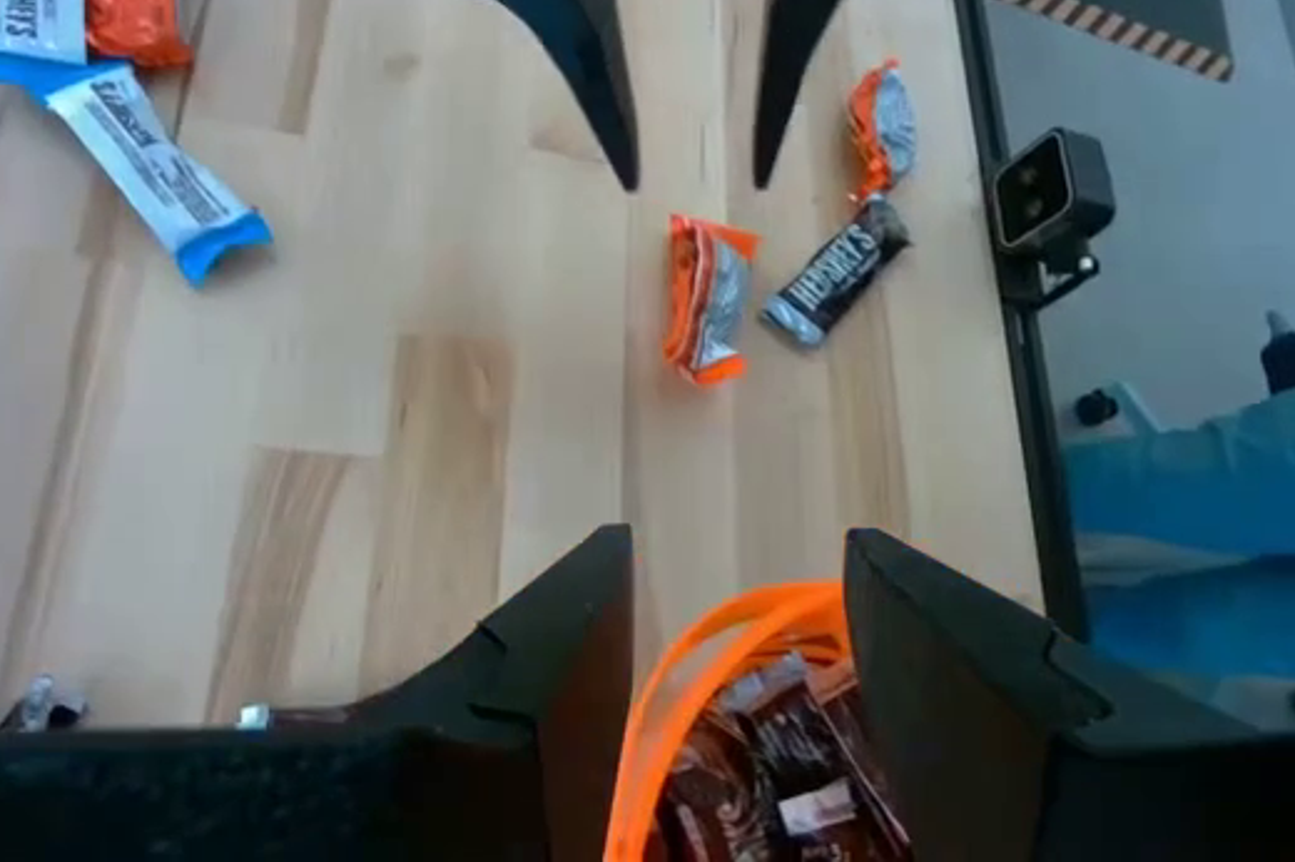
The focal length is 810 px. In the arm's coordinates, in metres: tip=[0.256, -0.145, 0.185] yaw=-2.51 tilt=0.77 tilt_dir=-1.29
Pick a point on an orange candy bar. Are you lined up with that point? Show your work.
Orange candy bar: at (133, 13)
Where the gripper would land if it went straight down: (529, 664)
Gap right in the picture ≈ -0.164 m
Gap up in the picture ≈ 0.225 m
Picture right, in the arm's axes = (cos(yaw), sin(yaw)) = (cos(-2.51), sin(-2.51)) = (-0.807, -0.590)
Picture up, in the arm's axes = (-sin(yaw), cos(yaw)) = (0.590, -0.807)
Move = gap right × picture right + gap up × picture up = -0.164 × (-0.807, -0.590) + 0.225 × (0.590, -0.807) = (0.265, -0.085) m
Target = tip + move = (0.256, -0.145) + (0.265, -0.085) = (0.521, -0.230) m
Length of the move = √(0.265² + (-0.085)²) = 0.278 m
Lined up (within 0.02 m)? 0.278 ≥ 0.02, so no
